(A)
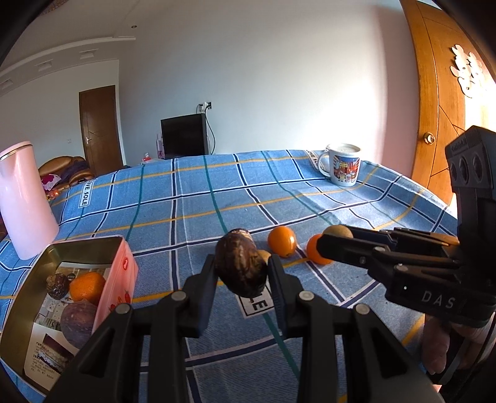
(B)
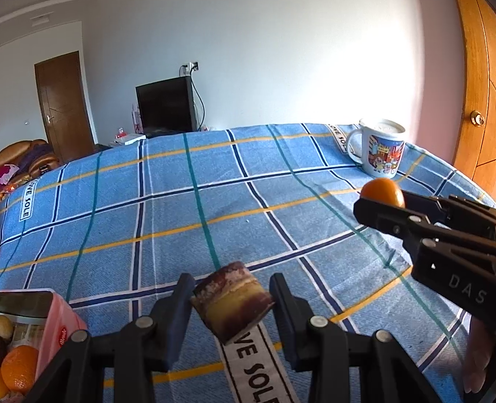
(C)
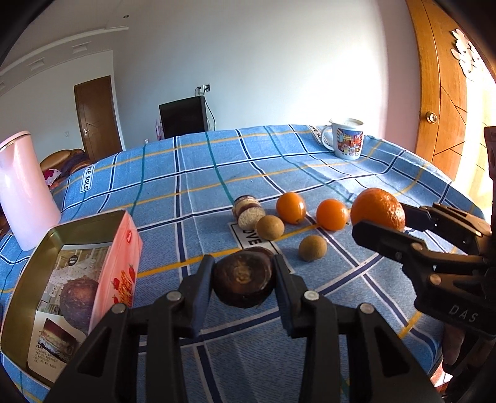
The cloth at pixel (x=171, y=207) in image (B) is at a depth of 27.7 centimetres.
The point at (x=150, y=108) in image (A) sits 223.5 centimetres from the camera.
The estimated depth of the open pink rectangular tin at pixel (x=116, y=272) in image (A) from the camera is 14.4 centimetres.
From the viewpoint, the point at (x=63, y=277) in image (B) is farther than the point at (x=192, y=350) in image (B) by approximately 4.3 centimetres.
